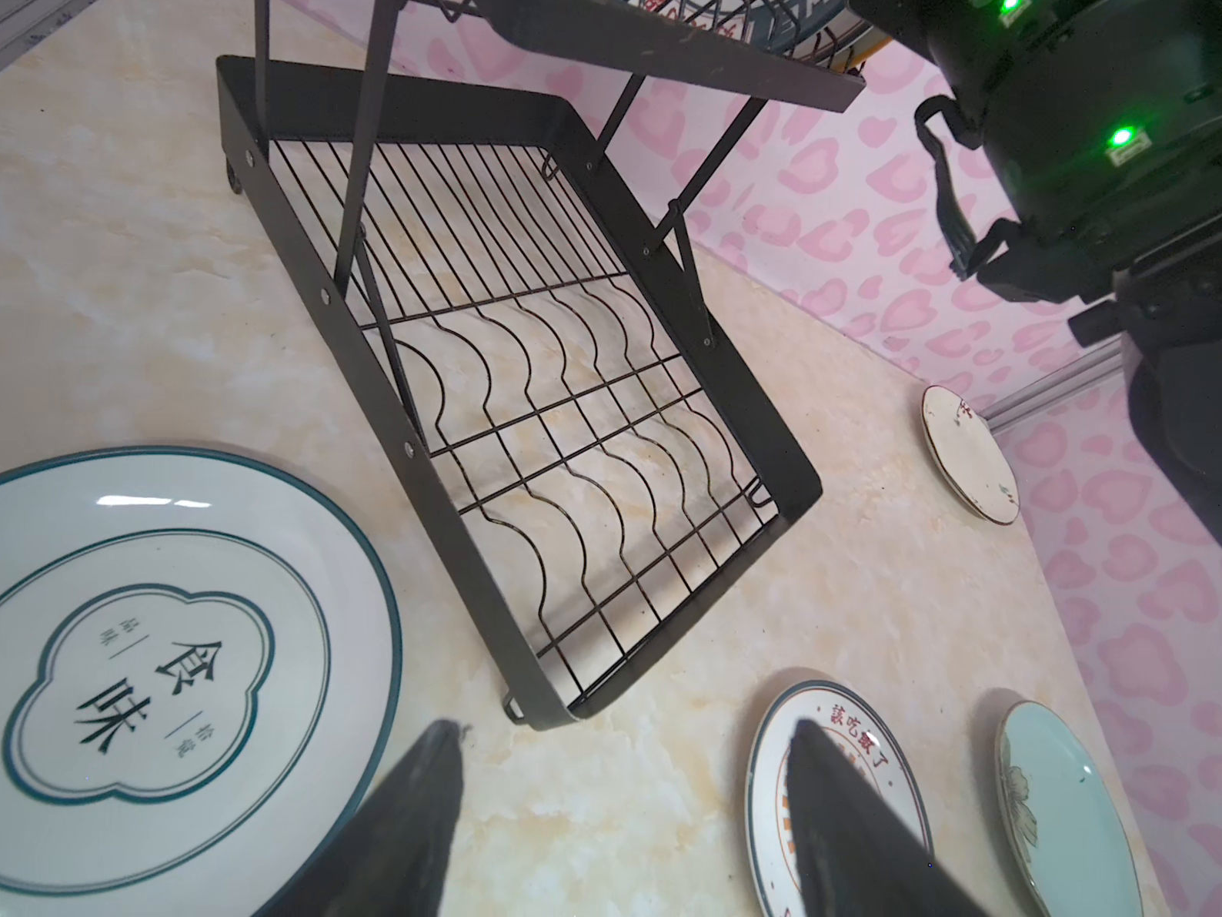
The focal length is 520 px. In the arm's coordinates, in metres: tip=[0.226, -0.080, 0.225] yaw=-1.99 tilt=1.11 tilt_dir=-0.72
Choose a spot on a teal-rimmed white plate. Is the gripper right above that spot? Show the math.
Teal-rimmed white plate: pixel (155, 652)
Where the gripper would land: (390, 786)
Error right in the image ≈ -0.108 m
Error up in the image ≈ 0.047 m
Image right, in the arm's axes = (cos(yaw), sin(yaw)) = (cos(-1.99), sin(-1.99)) = (-0.407, -0.913)
Image up, in the arm's axes = (-sin(yaw), cos(yaw)) = (0.913, -0.407)
Move = error right · image right + error up · image up = -0.108 · (-0.407, -0.913) + 0.047 · (0.913, -0.407) = (0.087, 0.079) m
Target = tip + move = (0.226, -0.080) + (0.087, 0.079) = (0.313, -0.001) m
Distance to move = √(0.087² + 0.079²) = 0.118 m
Lined up (within 0.02 m)? 0.118 ≥ 0.02, so no
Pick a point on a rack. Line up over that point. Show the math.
Rack: pixel (605, 472)
Where the gripper would land: (390, 786)
Error right in the image ≈ 0.103 m
Error up in the image ≈ 0.181 m
Image right, in the arm's axes = (cos(yaw), sin(yaw)) = (cos(-1.99), sin(-1.99)) = (-0.407, -0.913)
Image up, in the arm's axes = (-sin(yaw), cos(yaw)) = (0.913, -0.407)
Move = error right · image right + error up · image up = 0.103 · (-0.407, -0.913) + 0.181 · (0.913, -0.407) = (0.123, -0.168) m
Target = tip + move = (0.226, -0.080) + (0.123, -0.168) = (0.349, -0.248) m
Distance to move = √(0.123² + (-0.168)²) = 0.208 m
Lined up already (within 0.02 m)? 0.208 ≥ 0.02, so no
